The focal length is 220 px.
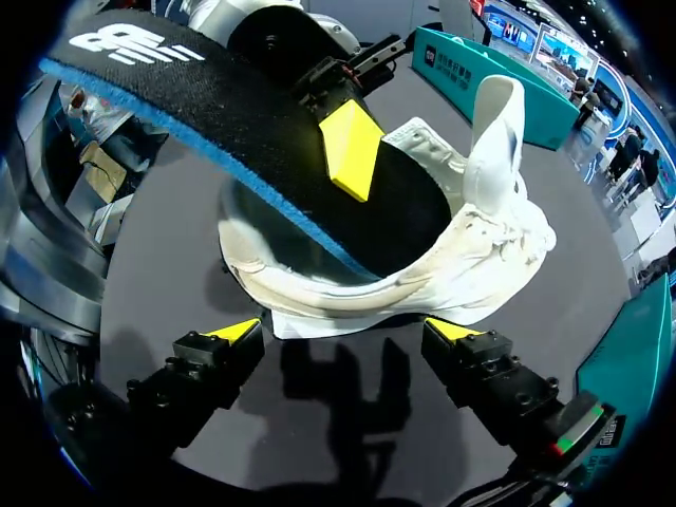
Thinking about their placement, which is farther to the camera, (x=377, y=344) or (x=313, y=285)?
(x=377, y=344)

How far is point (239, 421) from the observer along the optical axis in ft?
0.42

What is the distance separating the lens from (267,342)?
0.543 ft

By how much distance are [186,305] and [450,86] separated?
575 mm

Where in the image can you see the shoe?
[475, 243]

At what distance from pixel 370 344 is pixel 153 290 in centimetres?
23.6

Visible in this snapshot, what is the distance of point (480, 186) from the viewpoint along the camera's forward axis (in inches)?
3.00

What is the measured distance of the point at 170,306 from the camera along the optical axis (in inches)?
6.84

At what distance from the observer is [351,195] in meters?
0.09

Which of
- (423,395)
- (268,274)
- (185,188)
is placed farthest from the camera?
(185,188)

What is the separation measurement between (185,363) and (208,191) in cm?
24.5

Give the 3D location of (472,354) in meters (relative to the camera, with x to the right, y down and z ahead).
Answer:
(0.048, 0.041, 0.065)

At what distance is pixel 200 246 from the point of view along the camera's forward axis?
8.16 inches

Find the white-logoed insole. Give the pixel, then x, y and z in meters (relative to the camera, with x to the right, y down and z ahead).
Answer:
(212,95), at (-0.039, -0.044, 0.048)

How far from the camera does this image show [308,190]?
0.07 metres

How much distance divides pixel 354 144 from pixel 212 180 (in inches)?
9.88

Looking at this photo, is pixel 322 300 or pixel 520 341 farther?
pixel 520 341

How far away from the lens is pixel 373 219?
93mm

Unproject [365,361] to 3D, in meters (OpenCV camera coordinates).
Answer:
(0.018, 0.094, 0.159)
